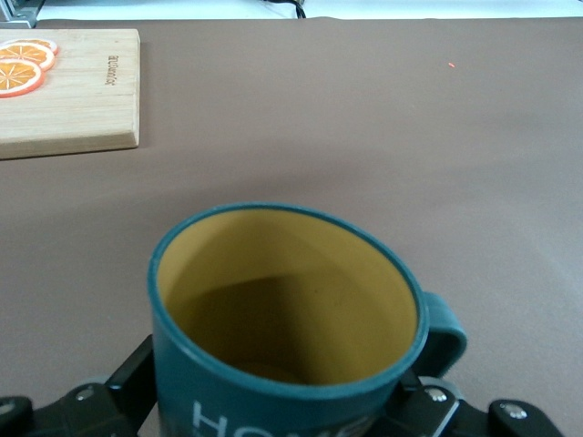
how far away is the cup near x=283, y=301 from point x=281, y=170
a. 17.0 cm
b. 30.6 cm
a.

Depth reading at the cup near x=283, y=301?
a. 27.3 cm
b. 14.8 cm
b.

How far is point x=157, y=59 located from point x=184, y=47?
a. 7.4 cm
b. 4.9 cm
b.

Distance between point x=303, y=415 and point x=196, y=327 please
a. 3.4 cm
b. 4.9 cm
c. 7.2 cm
c.

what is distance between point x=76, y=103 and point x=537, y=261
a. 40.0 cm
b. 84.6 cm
a.

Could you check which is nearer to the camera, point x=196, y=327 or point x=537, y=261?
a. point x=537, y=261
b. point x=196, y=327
b.

